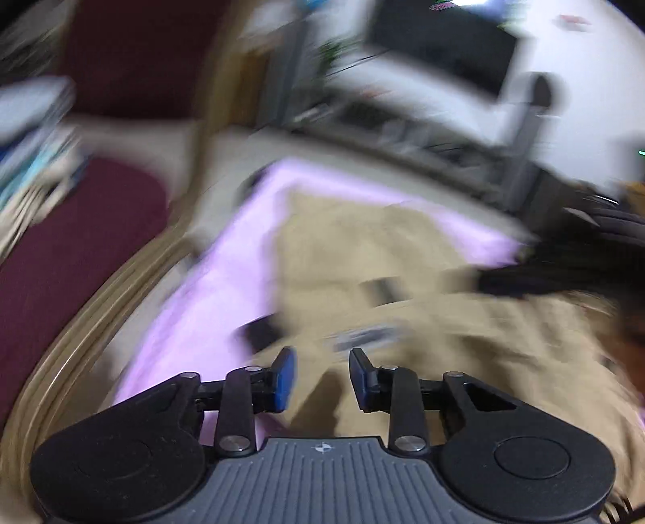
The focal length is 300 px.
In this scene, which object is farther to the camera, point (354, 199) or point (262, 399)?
point (354, 199)

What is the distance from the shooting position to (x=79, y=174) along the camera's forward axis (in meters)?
0.185

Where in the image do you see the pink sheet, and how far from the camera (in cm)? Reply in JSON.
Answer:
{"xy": [209, 298], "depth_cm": 21.6}

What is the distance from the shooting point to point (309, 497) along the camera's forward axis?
0.046 metres

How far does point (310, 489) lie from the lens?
0.048 metres

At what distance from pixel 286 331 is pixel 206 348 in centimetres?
5.6

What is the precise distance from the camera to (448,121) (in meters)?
1.847

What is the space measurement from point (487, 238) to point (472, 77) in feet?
6.634

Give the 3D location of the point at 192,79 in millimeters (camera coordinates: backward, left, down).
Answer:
(-245, 142, -222)

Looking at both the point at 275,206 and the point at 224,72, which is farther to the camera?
the point at 275,206

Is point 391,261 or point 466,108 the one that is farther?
point 466,108

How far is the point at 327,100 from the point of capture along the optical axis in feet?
6.111

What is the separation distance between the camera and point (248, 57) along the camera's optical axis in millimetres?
1500

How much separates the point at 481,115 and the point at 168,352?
8.063ft

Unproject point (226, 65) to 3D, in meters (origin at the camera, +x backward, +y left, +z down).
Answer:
(-0.243, 0.103, -0.233)

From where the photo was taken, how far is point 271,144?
1.744 meters

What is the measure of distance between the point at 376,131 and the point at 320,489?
225.8cm

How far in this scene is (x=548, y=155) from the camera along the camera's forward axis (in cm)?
179.0
